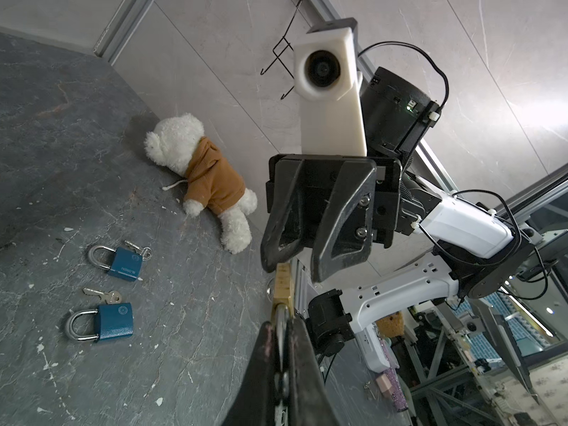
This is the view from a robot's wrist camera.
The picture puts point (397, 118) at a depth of 21.4 cm.
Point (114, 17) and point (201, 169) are 44.4 cm apart.
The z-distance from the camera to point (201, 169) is 51.0 cm.
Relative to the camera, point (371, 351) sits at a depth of 74.2 cm.
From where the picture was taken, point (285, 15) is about 56.3 cm away.
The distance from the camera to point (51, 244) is 28.2 cm.
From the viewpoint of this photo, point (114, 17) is 57.1 cm away.
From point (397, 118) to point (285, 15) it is 51.9 cm.
